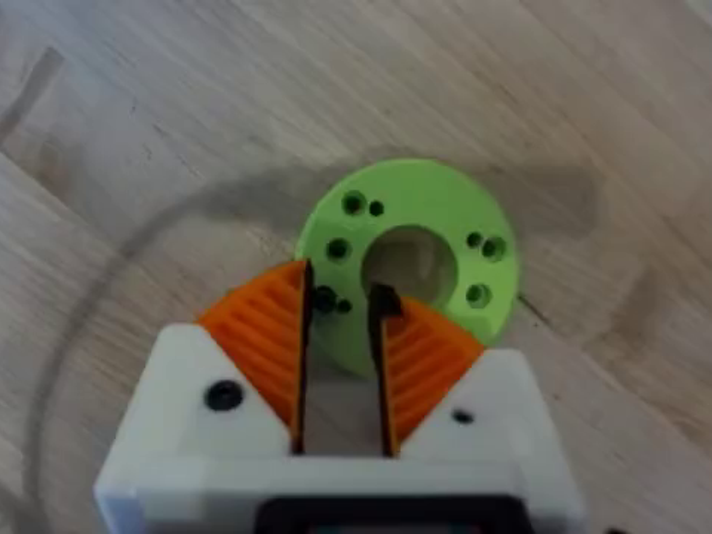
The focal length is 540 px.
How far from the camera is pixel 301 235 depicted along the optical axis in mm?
207

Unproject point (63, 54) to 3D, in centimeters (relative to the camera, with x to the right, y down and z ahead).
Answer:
(-11.6, -8.5, 21.0)

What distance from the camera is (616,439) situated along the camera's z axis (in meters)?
0.244

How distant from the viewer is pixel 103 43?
21.1 cm

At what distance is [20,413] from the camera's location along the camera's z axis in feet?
0.722

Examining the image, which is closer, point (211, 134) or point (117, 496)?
point (117, 496)

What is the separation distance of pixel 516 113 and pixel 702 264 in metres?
0.105

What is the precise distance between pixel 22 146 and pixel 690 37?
0.278 m

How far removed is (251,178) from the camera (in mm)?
220

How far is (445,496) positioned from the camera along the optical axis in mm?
106

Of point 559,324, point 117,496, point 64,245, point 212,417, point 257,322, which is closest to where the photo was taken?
point 117,496

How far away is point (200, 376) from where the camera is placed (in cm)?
14.9

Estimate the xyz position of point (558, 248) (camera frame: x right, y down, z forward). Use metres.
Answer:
(0.086, -0.008, 0.235)

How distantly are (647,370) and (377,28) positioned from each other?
18.6 cm

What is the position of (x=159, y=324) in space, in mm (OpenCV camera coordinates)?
(-81, 24, 222)

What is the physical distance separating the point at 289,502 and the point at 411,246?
13.7 centimetres

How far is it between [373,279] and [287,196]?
0.162 feet

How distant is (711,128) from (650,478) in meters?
0.155

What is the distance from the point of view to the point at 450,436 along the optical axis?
12.6 cm

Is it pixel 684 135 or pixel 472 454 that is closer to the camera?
pixel 472 454

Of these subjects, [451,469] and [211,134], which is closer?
[451,469]

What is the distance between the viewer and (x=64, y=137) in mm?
212

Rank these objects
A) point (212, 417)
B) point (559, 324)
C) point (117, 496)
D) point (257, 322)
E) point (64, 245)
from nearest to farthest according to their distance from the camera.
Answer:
point (117, 496) < point (212, 417) < point (257, 322) < point (64, 245) < point (559, 324)
